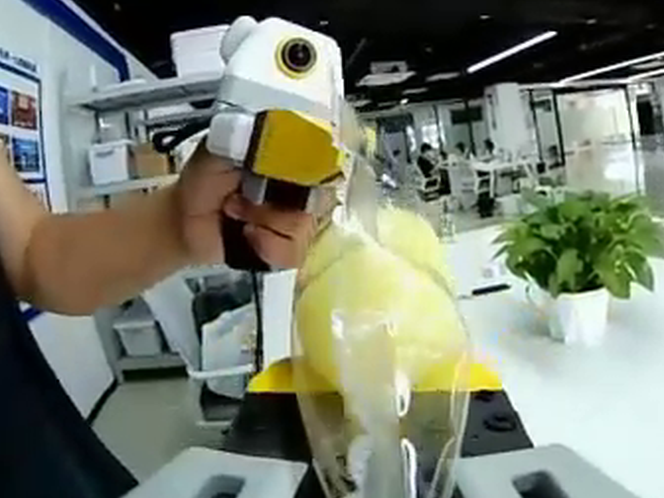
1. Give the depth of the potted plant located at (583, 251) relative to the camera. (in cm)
68 cm
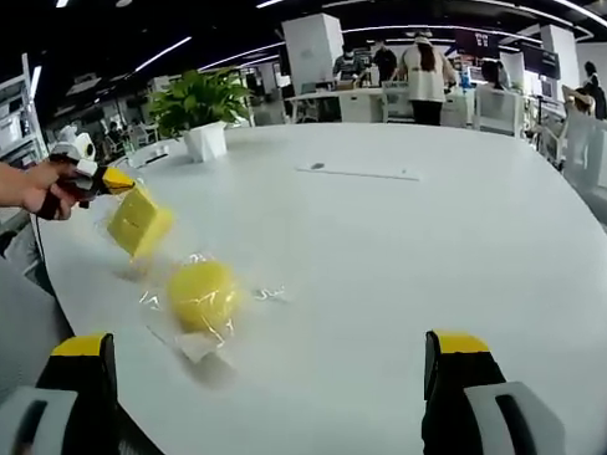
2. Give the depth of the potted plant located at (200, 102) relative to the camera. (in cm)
72 cm
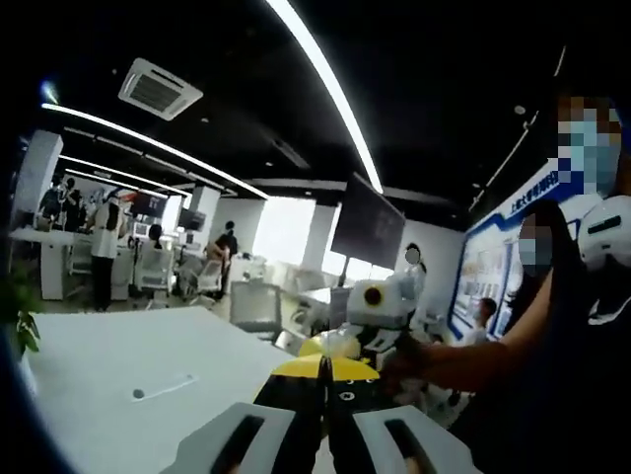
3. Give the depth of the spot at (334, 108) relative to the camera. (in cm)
205 cm
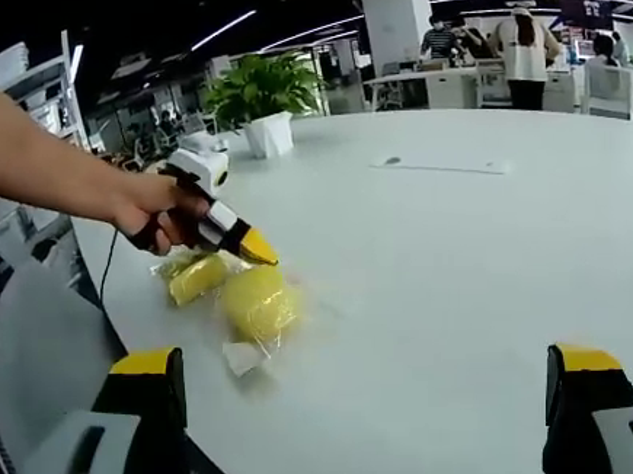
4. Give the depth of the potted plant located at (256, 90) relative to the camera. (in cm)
77 cm
